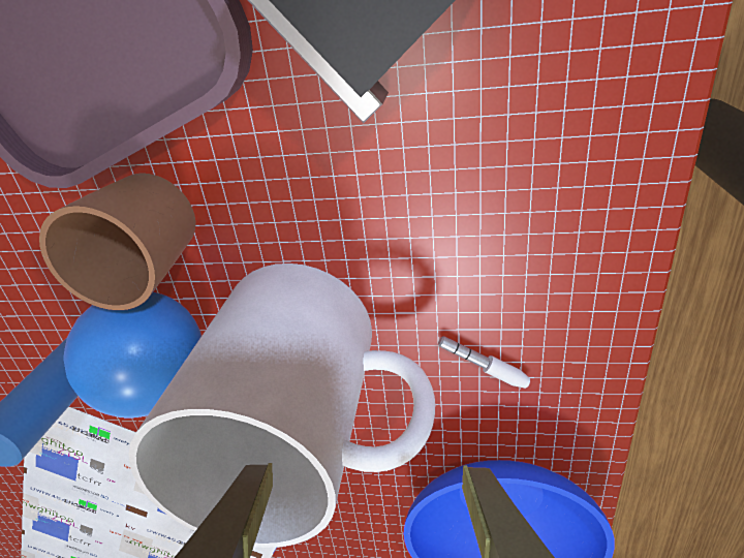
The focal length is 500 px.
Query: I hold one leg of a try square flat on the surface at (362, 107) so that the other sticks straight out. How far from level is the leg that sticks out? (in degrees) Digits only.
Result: 90
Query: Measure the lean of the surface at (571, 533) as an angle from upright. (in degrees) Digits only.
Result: 48
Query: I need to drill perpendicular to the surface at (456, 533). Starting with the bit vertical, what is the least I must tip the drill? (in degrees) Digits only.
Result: 38
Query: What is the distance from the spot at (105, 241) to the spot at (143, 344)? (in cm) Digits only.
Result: 5.7
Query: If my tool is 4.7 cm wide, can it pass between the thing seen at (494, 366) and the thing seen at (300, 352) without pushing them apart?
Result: No.
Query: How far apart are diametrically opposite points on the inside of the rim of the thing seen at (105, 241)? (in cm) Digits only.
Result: 4.6
